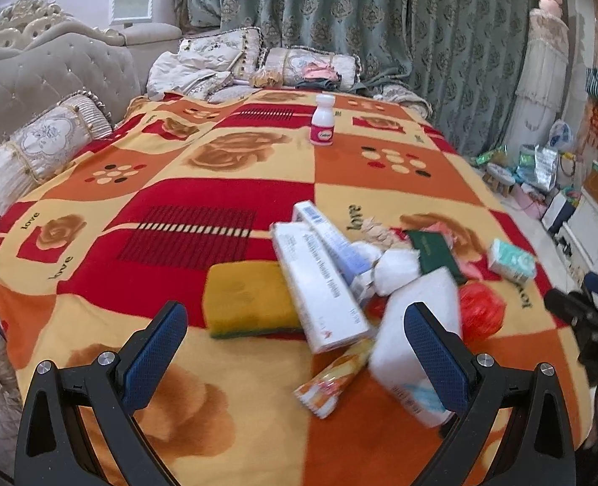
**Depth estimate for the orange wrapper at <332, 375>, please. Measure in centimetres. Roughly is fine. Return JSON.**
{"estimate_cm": 18}

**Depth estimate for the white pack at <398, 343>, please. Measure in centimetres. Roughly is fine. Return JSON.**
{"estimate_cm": 14}

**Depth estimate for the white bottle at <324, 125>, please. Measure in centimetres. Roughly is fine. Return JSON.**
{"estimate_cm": 49}

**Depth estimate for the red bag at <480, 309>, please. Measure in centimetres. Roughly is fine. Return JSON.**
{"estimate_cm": 18}

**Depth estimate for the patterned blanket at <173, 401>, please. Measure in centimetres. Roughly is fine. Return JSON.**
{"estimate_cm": 16}

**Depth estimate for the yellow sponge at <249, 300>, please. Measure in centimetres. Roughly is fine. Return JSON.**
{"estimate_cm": 21}

